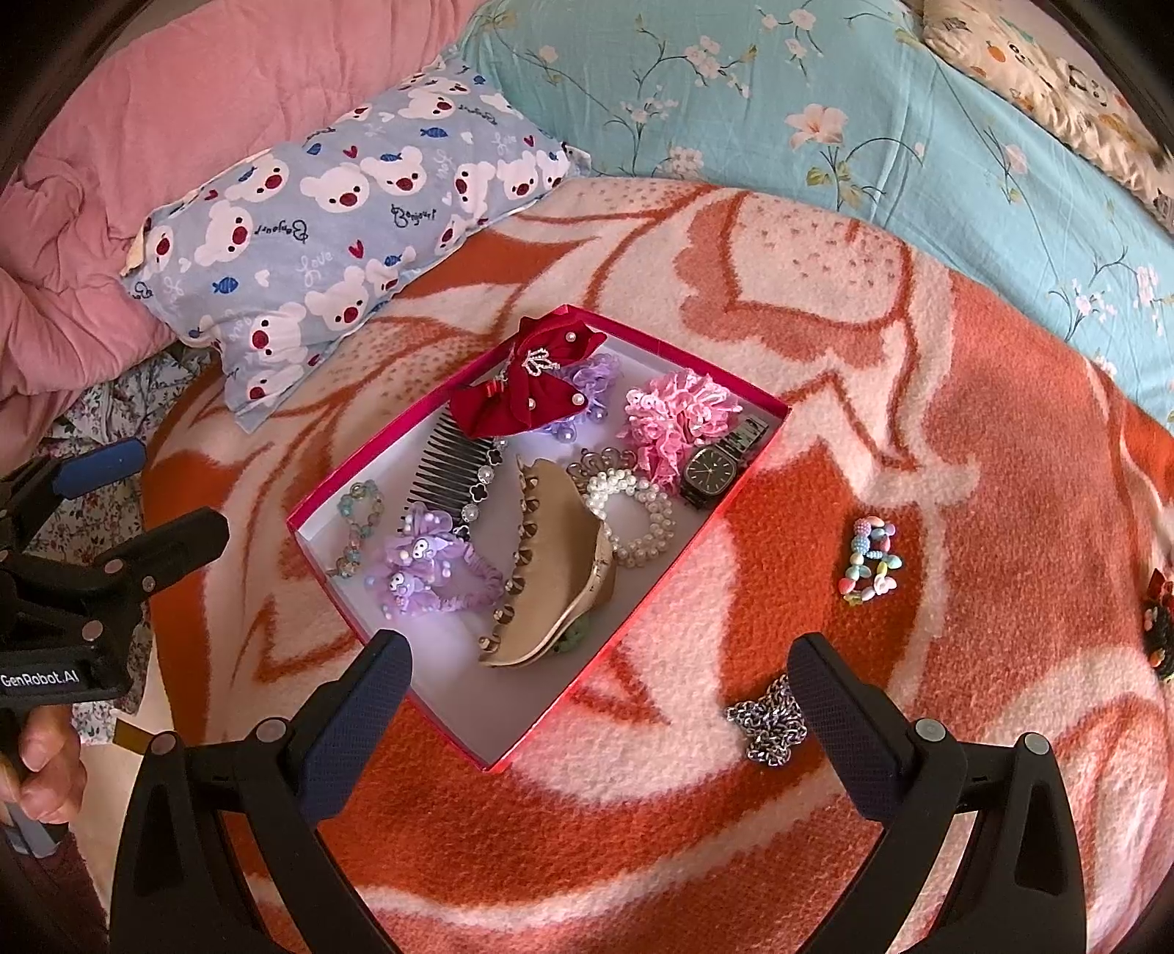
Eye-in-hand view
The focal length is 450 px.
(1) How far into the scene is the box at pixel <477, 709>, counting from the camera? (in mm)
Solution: Approximately 206 mm
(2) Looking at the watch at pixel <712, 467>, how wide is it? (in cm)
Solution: Approximately 2.7 cm
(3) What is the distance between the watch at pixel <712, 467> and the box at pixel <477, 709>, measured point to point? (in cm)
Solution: Approximately 18.8 cm
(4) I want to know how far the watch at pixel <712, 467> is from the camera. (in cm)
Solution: Approximately 26.1 cm
